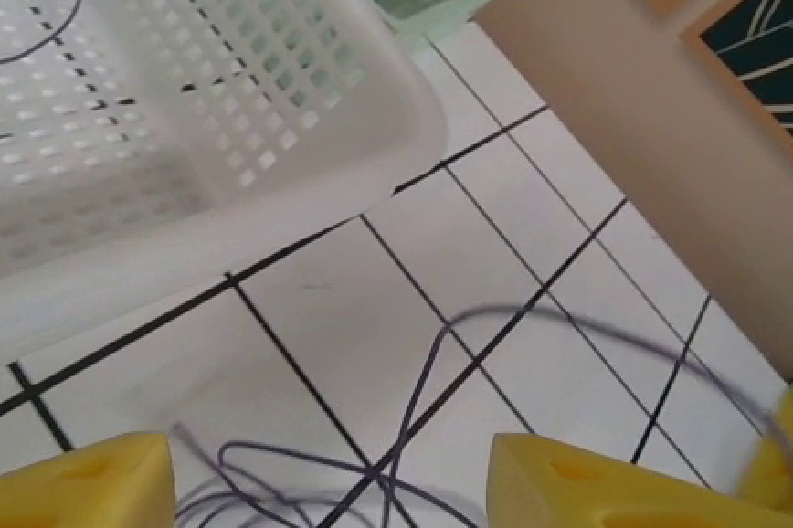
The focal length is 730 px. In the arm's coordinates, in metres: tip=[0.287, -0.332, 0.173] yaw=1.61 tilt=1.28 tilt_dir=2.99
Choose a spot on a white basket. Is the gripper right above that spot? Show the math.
White basket: at (227, 103)
Spot straight below the gripper: below the picture
Offset right in the picture ≈ 0.026 m
Offset up in the picture ≈ 0.226 m
Picture right, in the arm's axes = (cos(yaw), sin(yaw)) = (cos(1.61), sin(1.61)) = (-0.039, 0.999)
Picture up, in the arm's axes = (-sin(yaw), cos(yaw)) = (-0.999, -0.039)
Move = offset right · picture right + offset up · picture up = 0.026 · (-0.039, 0.999) + 0.226 · (-0.999, -0.039) = (-0.227, 0.017) m
New position = tip + move = (0.287, -0.332) + (-0.227, 0.017) = (0.060, -0.315) m
Length of the move = √((-0.227)² + 0.017²) = 0.228 m
Lined up (within 0.02 m)? 0.228 ≥ 0.02, so no
